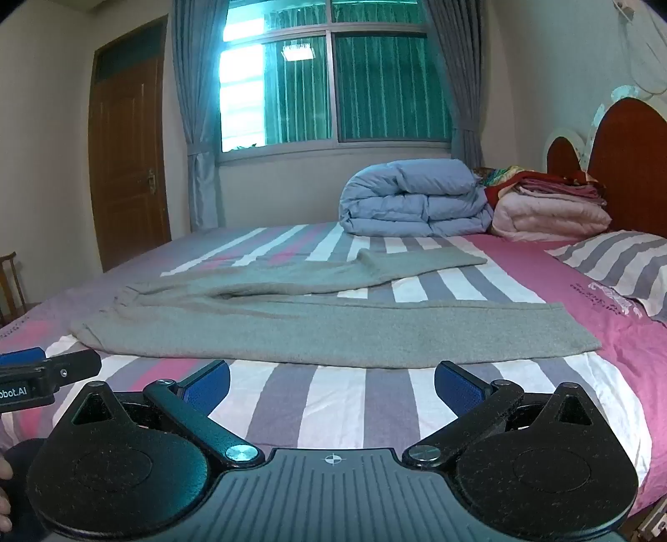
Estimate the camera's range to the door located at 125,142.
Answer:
The distance between the lens and the door located at 125,142 is 176.8 cm.
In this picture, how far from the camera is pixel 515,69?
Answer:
Relative to the camera, pixel 515,69 sits at a depth of 141.0 cm.
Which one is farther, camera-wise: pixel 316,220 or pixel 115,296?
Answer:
Of pixel 316,220 and pixel 115,296, the camera is farther from pixel 316,220.
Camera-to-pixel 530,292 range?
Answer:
The distance between the lens and pixel 530,292 is 50.6 cm.
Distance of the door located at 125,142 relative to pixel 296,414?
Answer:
The 3D distance between pixel 296,414 and the door located at 125,142 comes to 249.5 cm.
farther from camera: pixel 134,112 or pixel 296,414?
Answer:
Of the pair pixel 134,112 and pixel 296,414, the one farther out is pixel 134,112.
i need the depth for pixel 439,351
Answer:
Looking through the camera, pixel 439,351 is about 35.8 cm away.
